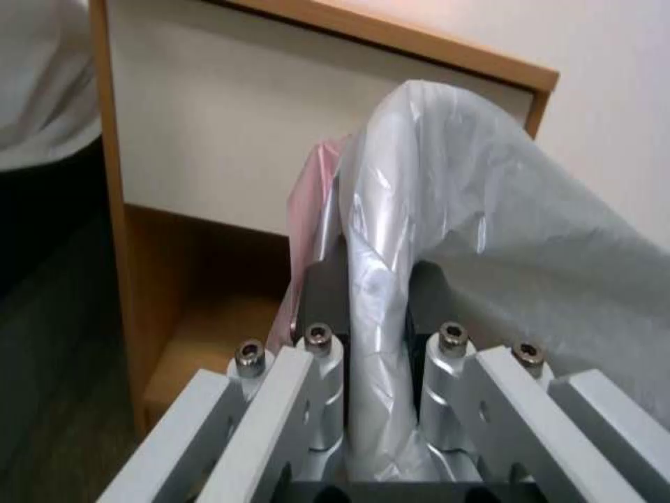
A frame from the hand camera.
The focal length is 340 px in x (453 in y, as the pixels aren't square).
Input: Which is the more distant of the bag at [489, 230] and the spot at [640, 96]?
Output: the spot at [640, 96]
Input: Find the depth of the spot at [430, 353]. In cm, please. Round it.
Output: about 9 centimetres
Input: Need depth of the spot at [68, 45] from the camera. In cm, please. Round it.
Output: about 34 centimetres
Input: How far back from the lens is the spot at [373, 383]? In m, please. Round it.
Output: about 0.10 metres
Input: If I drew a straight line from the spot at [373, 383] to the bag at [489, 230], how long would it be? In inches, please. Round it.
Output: about 3 inches
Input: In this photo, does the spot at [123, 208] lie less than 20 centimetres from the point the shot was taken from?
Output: nope
